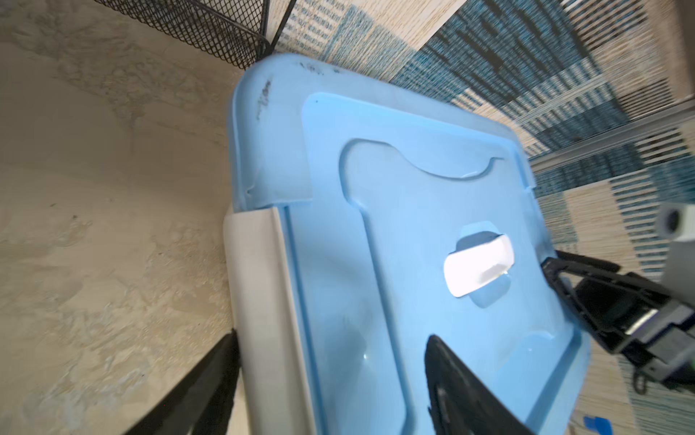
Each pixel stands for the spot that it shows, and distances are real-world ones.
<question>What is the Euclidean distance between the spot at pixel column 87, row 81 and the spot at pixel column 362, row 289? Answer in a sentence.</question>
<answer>Taking depth into account, the spot at pixel column 87, row 81 and the spot at pixel column 362, row 289 are 30.5 centimeters apart.</answer>
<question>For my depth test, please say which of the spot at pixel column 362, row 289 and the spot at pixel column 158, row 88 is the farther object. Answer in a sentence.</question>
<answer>In terms of distance to the camera, between the spot at pixel column 362, row 289 and the spot at pixel column 158, row 88 the larger belongs to the spot at pixel column 158, row 88.</answer>
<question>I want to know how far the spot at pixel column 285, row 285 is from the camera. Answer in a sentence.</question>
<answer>The camera sees the spot at pixel column 285, row 285 at a depth of 8.6 centimeters.</answer>
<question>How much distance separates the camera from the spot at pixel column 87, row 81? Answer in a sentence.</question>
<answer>Relative to the camera, the spot at pixel column 87, row 81 sits at a depth of 22.6 centimeters.</answer>
